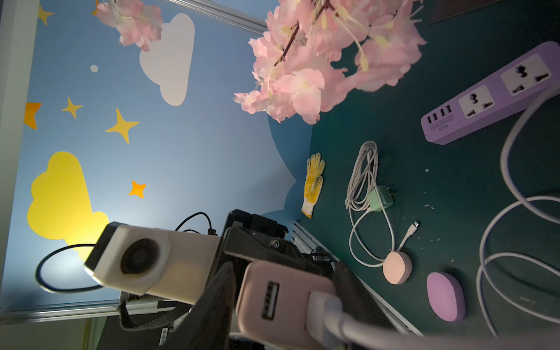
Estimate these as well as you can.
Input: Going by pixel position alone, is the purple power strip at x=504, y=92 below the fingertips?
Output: no
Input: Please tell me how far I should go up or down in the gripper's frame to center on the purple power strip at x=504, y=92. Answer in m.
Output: up: 0.051
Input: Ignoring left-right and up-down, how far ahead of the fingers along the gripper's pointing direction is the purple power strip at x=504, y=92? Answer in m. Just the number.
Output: 0.204
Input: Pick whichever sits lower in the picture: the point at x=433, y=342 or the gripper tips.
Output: the point at x=433, y=342
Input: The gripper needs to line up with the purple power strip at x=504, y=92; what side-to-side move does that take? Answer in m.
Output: right: 0.282
